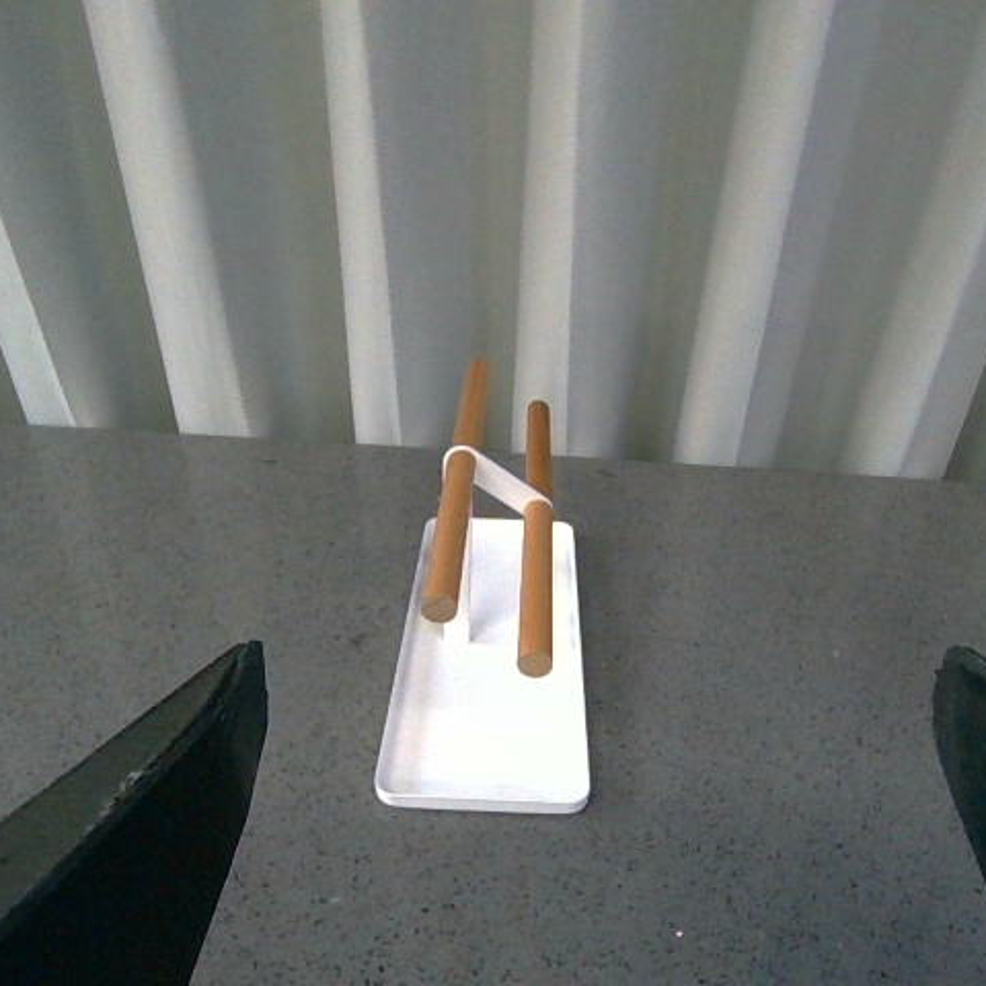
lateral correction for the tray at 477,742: Left
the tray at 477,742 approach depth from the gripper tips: 23 centimeters
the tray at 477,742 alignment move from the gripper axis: 3 centimeters to the left, 25 centimeters down
